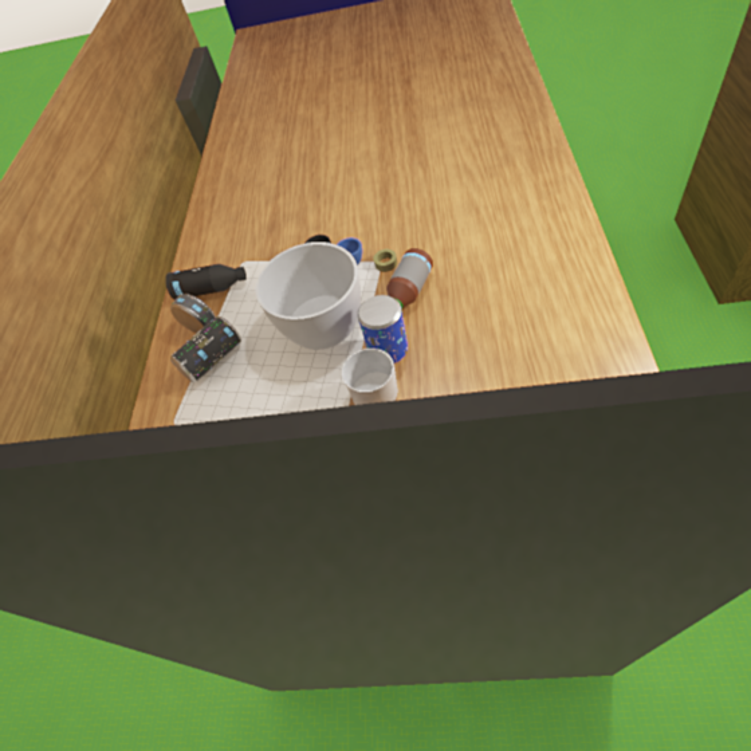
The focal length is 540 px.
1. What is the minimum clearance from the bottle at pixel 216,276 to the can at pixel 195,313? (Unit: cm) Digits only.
4
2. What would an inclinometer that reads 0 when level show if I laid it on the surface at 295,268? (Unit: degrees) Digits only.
83
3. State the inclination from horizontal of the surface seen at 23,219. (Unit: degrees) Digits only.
90
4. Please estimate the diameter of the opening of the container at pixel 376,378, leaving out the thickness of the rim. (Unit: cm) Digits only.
8
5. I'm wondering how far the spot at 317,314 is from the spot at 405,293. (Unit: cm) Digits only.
19
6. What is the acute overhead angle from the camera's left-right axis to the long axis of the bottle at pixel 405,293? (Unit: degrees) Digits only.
66
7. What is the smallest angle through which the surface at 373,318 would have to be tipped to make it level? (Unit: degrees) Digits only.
2
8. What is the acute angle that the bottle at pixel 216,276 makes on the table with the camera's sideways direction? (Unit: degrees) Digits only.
5
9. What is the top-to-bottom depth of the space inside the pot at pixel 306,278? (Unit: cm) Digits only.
11
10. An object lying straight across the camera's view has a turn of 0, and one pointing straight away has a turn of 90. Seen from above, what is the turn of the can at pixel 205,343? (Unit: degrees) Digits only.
49
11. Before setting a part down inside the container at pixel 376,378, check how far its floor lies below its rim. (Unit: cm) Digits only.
6
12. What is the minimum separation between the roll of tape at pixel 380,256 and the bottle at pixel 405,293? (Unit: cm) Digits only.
2
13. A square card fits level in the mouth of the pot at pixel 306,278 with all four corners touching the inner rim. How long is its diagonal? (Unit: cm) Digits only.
18
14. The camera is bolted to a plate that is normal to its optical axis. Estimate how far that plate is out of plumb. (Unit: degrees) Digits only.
54
